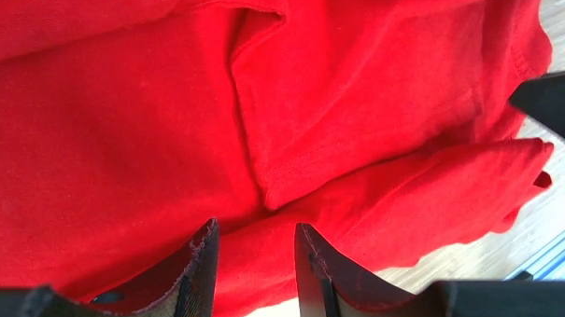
Query: Tool tip moves 1 cm along its heading. Still short of the red cloth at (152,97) afterwards? Return JSON.
Result: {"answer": true}
Query: To grab the red cloth, do I steer left or right? Return JSON.
Result: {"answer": "left"}
